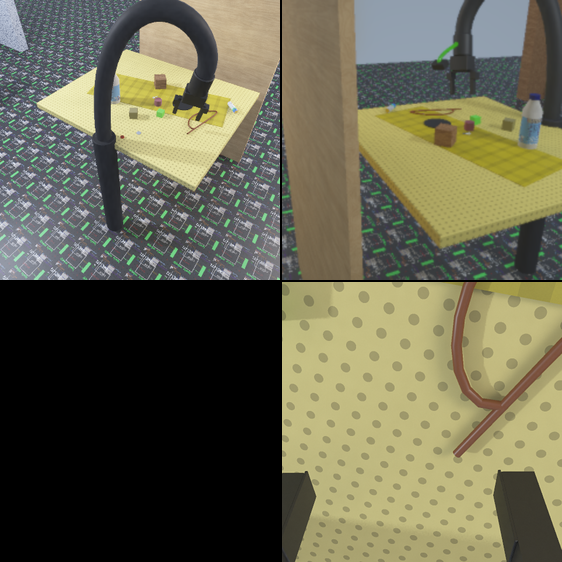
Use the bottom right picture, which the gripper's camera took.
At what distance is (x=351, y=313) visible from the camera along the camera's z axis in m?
0.178

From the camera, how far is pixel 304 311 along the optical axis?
0.601 feet

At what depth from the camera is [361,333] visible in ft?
0.598

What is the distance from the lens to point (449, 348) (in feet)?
0.578

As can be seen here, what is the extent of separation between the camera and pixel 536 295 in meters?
0.153

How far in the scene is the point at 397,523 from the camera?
0.252 m

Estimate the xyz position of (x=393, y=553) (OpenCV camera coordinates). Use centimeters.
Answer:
(-2.4, 11.0, 27.1)

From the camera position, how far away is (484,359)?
0.575 feet

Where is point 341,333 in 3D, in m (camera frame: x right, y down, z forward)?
(-0.046, -0.050, 0.185)

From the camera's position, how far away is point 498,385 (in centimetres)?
18.1

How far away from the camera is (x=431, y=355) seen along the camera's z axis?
0.180m

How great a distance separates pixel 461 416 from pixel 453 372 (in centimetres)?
2.8

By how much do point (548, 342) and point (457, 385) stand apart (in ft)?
0.175

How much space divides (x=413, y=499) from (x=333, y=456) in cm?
6.5

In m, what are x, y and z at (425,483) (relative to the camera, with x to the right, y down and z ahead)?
(0.003, 0.043, 0.227)
